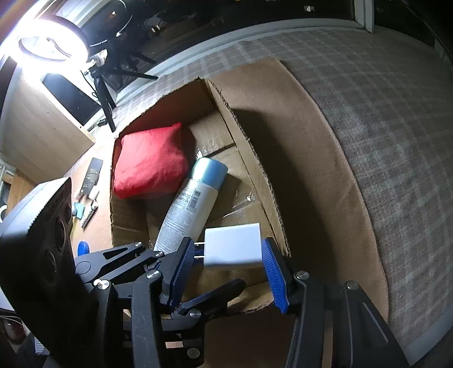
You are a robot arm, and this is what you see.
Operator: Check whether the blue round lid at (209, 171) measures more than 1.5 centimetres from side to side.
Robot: yes
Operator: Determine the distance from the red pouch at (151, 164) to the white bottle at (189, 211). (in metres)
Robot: 0.070
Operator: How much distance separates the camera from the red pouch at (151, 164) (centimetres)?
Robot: 18.2
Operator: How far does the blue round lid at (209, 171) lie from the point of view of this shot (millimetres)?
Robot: 182
